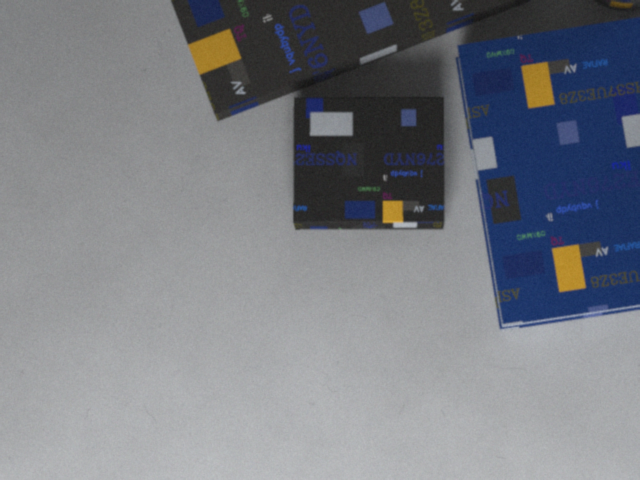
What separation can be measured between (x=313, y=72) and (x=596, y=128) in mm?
173

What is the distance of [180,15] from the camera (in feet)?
3.943

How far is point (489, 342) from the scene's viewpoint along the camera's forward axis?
1.190 meters

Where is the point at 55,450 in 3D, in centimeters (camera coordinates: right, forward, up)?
(-15.9, 118.9, -12.6)

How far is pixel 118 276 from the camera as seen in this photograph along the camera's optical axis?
120.3 cm

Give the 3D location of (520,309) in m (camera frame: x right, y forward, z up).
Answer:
(0.117, 1.160, -0.041)

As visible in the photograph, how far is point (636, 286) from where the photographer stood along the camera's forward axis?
3.805ft

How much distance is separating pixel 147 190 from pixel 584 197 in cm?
26.5

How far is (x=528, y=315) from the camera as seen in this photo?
115.9 cm

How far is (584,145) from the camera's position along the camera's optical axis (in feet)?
3.848

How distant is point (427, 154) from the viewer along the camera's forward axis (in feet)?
3.864

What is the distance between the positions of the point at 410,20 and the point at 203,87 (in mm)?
134

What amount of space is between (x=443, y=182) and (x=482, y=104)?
5.2cm

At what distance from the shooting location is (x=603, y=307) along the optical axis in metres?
1.159

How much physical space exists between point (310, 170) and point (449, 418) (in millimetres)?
170

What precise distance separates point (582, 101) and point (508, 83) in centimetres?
4.5

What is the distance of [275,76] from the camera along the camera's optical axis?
3.919 ft

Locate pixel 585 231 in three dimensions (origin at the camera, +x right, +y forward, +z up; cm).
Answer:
(15.6, 116.5, 0.5)
